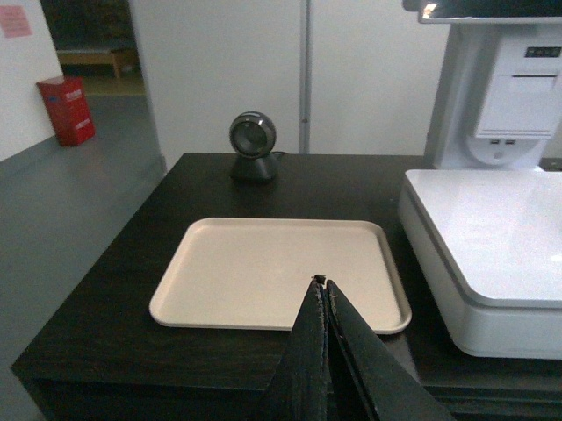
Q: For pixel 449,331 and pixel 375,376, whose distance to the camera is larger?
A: pixel 449,331
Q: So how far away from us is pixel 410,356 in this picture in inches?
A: 14.2 in
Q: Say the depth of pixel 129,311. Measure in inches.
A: 16.4 in
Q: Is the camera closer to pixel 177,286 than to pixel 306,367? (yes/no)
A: no
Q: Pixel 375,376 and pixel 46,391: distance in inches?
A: 17.1 in
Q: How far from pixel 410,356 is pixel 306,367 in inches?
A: 13.2 in
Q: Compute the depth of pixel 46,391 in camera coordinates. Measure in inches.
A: 14.5 in
